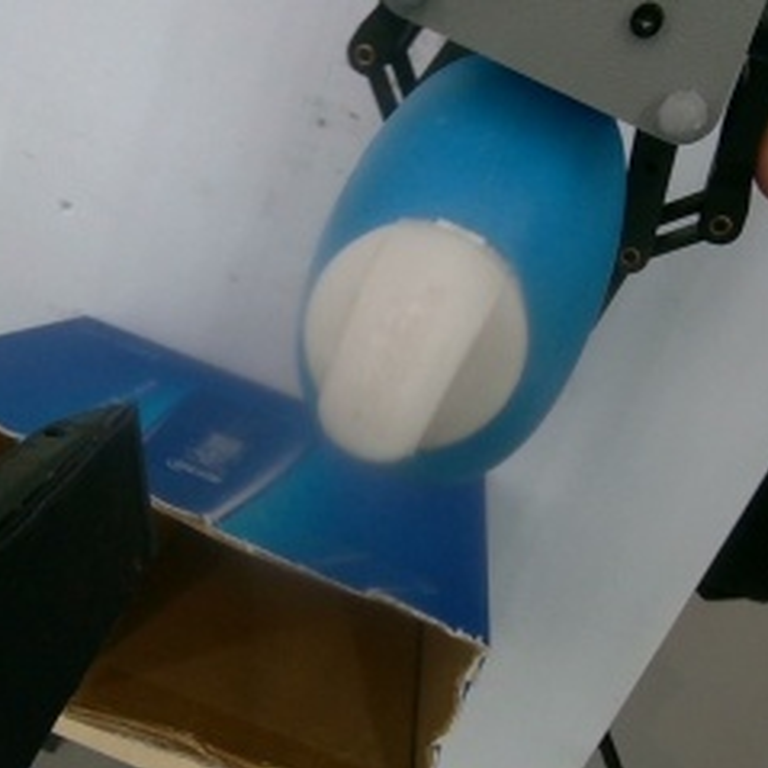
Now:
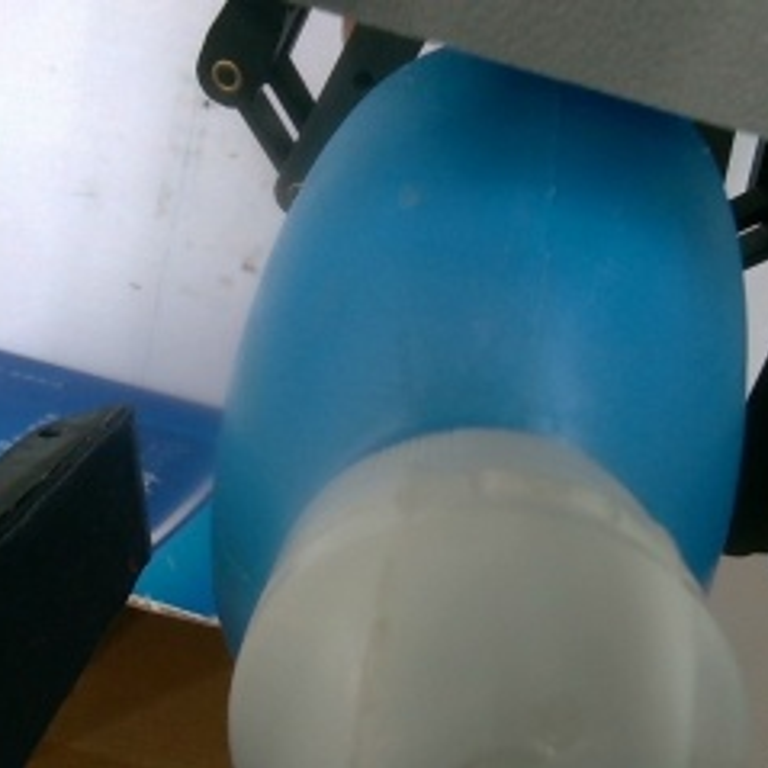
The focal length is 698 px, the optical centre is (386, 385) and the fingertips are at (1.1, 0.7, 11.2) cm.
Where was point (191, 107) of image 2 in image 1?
[308, 125]
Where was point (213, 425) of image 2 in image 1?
[293, 409]
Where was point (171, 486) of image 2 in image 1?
[257, 454]
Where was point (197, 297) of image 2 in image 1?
[286, 293]
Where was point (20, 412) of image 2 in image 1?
[124, 376]
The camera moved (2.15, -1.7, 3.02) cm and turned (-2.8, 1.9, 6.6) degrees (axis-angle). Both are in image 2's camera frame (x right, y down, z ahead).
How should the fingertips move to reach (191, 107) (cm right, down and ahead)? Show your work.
Match in image 1: (308, 125)
Lens distortion: small
Without the rotation = (308, 125) rotated by (2.8, -1.9, -6.6) degrees = (251, 96)
Disparity in x = 251 - 191 = 60 px
Pixels from centre = 251 - 386 = -135 px
Depth = (focal length * move right - pixels from centre * move ahead) / disparity = (698 * 2.15 - (-135) * 3.02) / 60 = (1500.7 - (-407.7)) / 60 = 1908.4 / 60 = 31.8 cm
Right of the camera = (x - centre x) * depth / focal length = (191 - 386) * 31.8 / 698 = -8.9 cm
Down from the camera = (y - centre y) * depth / focal length = (107 - 385) * 31.8 / 698 = -12.7 cm
From the fingertips = (right, down, depth) - fingertips = (-8.9, -12.7, 31.8) - (1.1, 0.7, 11.2) = (-10.0, -13.4, 20.6) cm
If I closed now, would that point be between the fingertips? no
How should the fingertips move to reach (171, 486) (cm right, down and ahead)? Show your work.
Match in image 1: (257, 454)
Lens distortion: small
Without the rotation = (257, 454) rotated by (2.8, -1.9, -6.6) degrees = (240, 436)
Disparity in x = 240 - 171 = 69 px
Pixels from centre = 240 - 386 = -146 px
Depth = (focal length * move right - pixels from centre * move ahead) / disparity = (698 * 2.15 - (-146) * 3.02) / 69 = (1500.7 - (-440.92)) / 69 = 1941.62 / 69 = 28.1 cm
Right of the camera = (x - centre x) * depth / focal length = (171 - 386) * 28.1 / 698 = -8.7 cm
Down from the camera = (y - centre y) * depth / focal length = (486 - 385) * 28.1 / 698 = 4.1 cm
From the fingertips = (right, down, depth) - fingertips = (-8.7, 4.1, 28.1) - (1.1, 0.7, 11.2) = (-9.8, 3.4, 16.9) cm
If I closed now, would that point be between the fingertips? no
